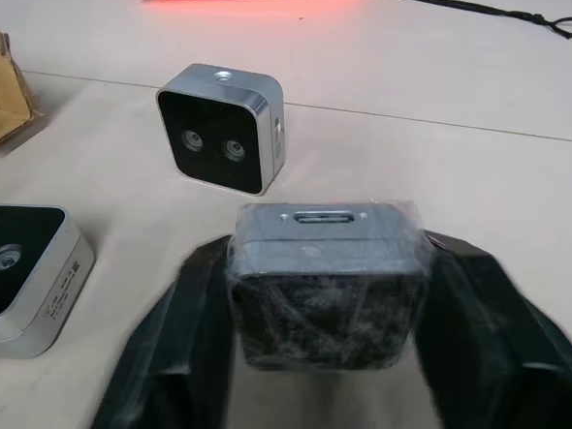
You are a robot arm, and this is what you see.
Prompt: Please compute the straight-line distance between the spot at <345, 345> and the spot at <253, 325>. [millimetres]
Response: 20

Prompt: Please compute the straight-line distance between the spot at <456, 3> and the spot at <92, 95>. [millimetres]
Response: 273

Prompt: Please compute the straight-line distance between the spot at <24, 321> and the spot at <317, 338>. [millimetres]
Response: 79

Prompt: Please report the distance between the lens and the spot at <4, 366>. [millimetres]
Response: 109

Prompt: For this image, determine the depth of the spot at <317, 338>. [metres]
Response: 0.081

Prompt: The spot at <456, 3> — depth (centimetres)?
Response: 29.6

